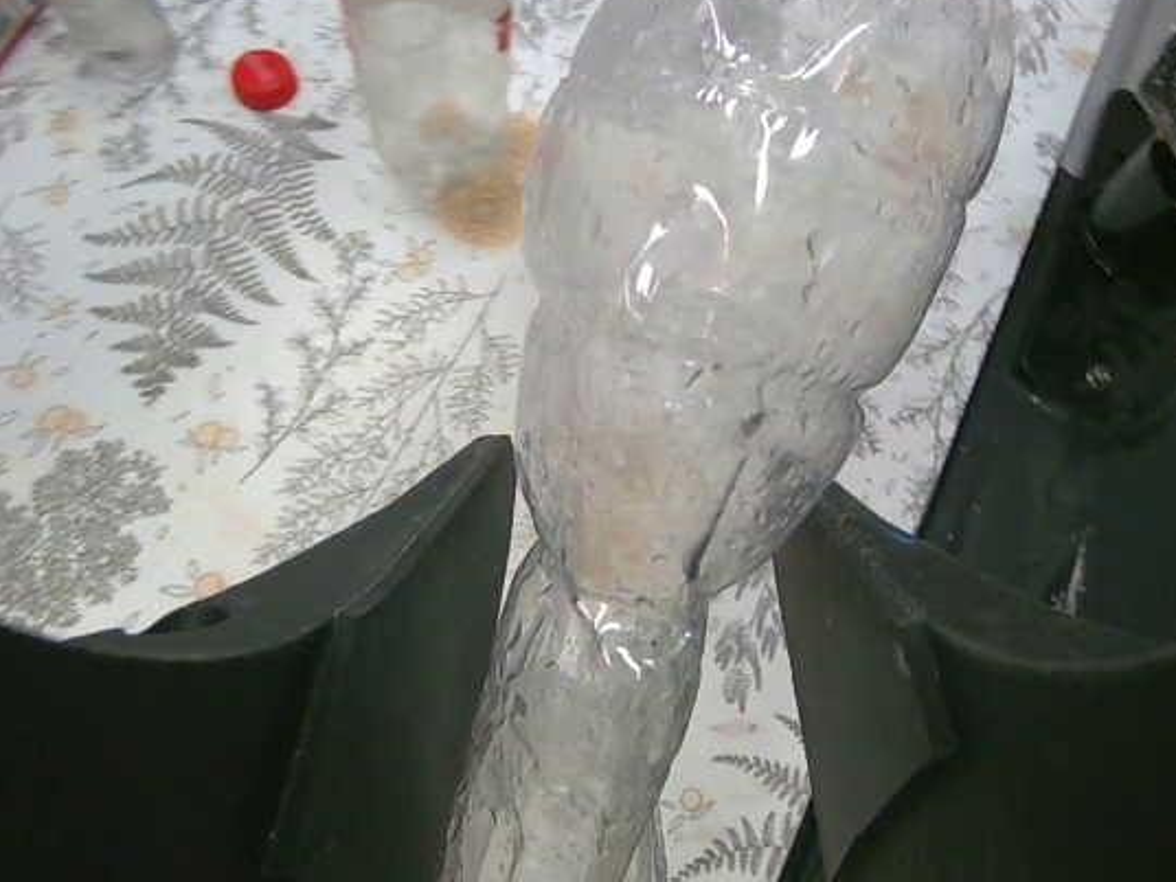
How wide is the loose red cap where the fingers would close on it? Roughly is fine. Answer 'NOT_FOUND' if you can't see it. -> Approximately 30 mm
